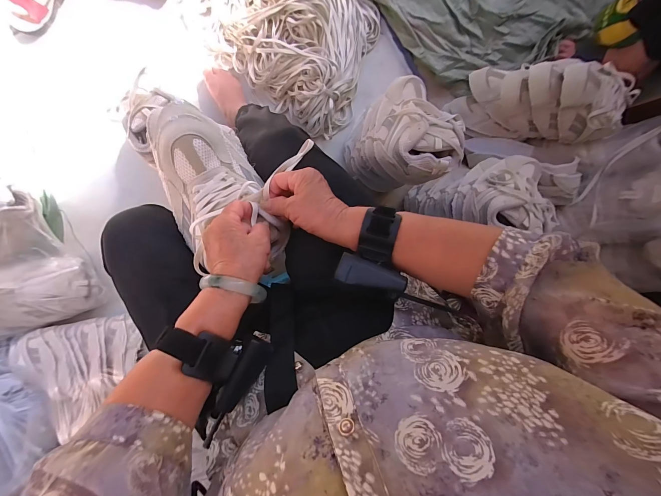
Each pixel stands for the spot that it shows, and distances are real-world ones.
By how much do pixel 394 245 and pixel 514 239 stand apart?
0.331ft

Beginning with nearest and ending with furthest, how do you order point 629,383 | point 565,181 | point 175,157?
point 629,383 < point 175,157 < point 565,181

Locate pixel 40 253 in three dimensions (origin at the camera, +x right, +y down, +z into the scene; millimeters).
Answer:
(-635, 13, 619)

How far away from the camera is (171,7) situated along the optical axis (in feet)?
2.385

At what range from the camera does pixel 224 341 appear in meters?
0.256

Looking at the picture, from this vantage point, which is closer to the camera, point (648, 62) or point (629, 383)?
point (629, 383)

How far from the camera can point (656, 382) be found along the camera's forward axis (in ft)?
0.512

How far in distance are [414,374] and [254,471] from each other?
121mm

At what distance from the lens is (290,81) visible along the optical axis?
69.4 centimetres

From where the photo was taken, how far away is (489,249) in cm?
24.2

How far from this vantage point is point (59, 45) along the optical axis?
710 millimetres

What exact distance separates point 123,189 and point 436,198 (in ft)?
2.559

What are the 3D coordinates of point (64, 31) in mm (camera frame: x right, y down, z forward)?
(-665, -540, 706)

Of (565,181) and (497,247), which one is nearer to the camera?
(497,247)

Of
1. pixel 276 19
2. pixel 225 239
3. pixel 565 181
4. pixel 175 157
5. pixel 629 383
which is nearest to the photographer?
pixel 629 383

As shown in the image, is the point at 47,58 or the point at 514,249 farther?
the point at 47,58

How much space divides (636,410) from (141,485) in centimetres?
28.2

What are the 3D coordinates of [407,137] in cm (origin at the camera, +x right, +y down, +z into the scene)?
(12.1, -17.4, 44.6)

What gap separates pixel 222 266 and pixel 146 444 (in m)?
0.145

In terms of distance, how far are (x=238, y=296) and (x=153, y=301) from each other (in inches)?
6.46

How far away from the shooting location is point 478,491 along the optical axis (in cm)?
14.5

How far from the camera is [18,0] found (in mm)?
667

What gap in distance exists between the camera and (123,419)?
19.7cm
